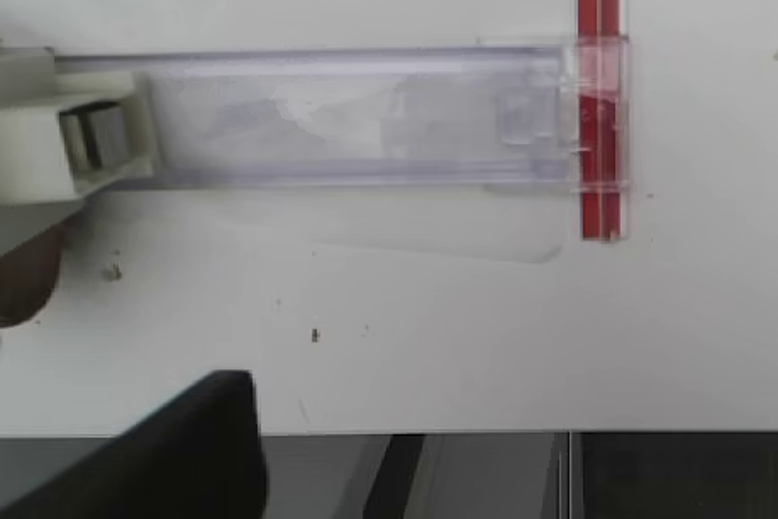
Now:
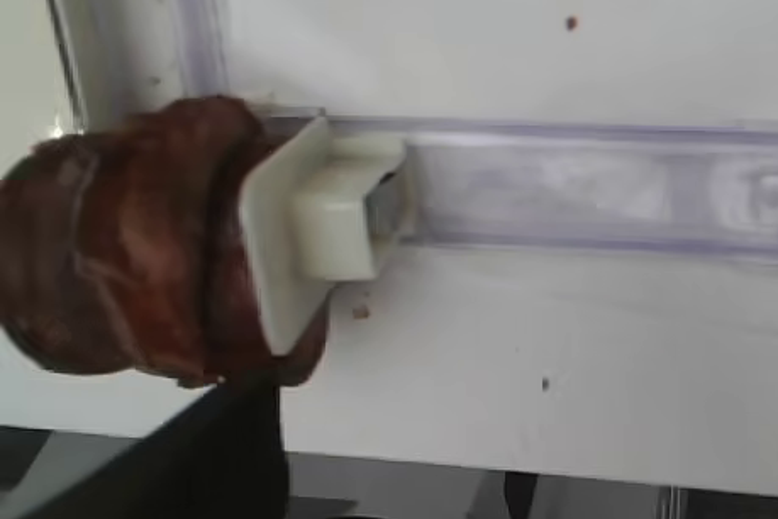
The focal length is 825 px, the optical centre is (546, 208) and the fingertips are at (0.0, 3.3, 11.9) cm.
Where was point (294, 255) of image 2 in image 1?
out of view
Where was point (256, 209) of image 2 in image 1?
out of view
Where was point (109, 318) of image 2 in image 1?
out of view
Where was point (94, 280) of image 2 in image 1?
out of view
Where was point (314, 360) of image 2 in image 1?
[32, 304]
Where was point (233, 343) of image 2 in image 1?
out of view
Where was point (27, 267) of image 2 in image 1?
out of view
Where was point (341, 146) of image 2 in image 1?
[65, 81]
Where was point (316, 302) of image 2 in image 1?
[28, 234]
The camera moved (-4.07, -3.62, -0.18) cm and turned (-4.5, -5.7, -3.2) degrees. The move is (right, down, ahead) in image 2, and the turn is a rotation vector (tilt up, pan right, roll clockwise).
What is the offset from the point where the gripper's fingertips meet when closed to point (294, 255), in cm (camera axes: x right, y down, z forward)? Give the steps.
Same point in image 1: out of view, so can't triangulate
Estimated depth ≈ 17.5 cm
Right of the camera = (x - centre x) * depth / focal length = (294 - 546) * 17.5 / 825 = -5.3 cm
Down from the camera = (y - centre y) * depth / focal length = (255 - 208) * 17.5 / 825 = 1.0 cm
From the fingertips = (right, down, depth) - fingertips = (-5.3, 1.0, 17.5) - (0.0, 3.3, 11.9) = (-5.3, -2.3, 5.6) cm
Between the fingers? no
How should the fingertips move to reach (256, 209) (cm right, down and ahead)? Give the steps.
Same point in image 1: out of view, so can't triangulate
Estimated depth ≈ 16.2 cm
Right of the camera = (x - centre x) * depth / focal length = (256 - 546) * 16.2 / 825 = -5.7 cm
Down from the camera = (y - centre y) * depth / focal length = (209 - 208) * 16.2 / 825 = 0.0 cm
From the fingertips = (right, down, depth) - fingertips = (-5.7, 0.0, 16.2) - (0.0, 3.3, 11.9) = (-5.7, -3.3, 4.3) cm
Between the fingers? no
